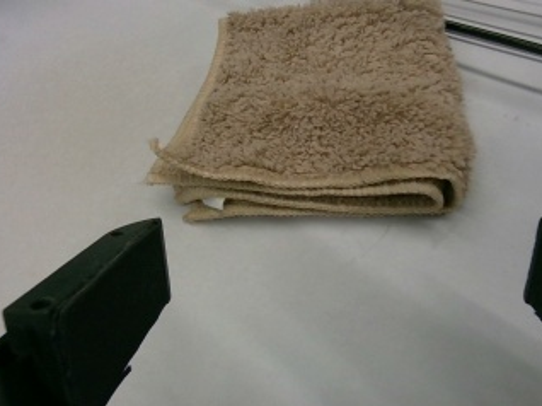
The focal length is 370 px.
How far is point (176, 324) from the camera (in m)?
0.14
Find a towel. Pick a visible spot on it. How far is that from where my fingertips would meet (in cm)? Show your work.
Where the fingertips would meet: pixel (340, 226), depth ~ 11.2 cm
Towel: pixel (334, 110), depth ~ 15.6 cm
Ahead = object depth - fingertip depth = 15.6 - 11.2 = 4.4 cm
Right of the fingertips ~ 0.1 cm
Down from the fingertips ~ -4.6 cm
Straight-line distance = sqrt(ahead**2 + right**2 + down**2) = sqrt(4.4**2 + 0.1**2 + (-4.6)**2) = 6.4 cm
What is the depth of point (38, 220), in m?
0.18
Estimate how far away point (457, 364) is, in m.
0.12
